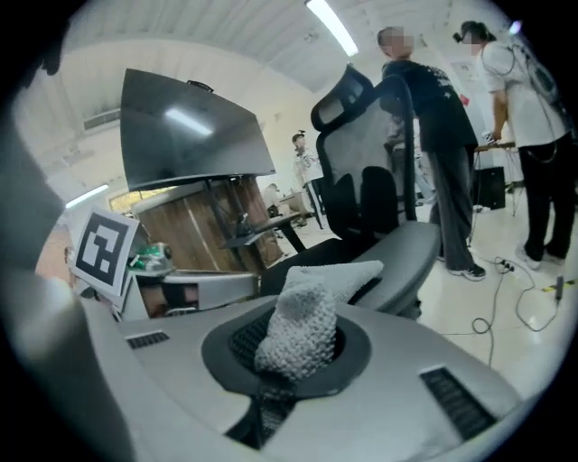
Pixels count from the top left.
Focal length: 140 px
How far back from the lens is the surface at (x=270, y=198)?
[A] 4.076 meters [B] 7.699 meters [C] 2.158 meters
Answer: [C]
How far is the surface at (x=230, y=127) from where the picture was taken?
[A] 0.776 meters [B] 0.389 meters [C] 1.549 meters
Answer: [A]
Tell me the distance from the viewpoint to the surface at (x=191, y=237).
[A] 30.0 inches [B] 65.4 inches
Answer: [A]
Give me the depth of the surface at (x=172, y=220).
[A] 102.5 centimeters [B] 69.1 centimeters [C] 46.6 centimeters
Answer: [B]
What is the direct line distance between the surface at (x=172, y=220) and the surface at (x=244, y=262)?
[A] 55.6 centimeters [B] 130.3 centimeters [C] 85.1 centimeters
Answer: [A]
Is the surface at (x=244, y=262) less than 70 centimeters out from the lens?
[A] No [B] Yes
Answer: [A]
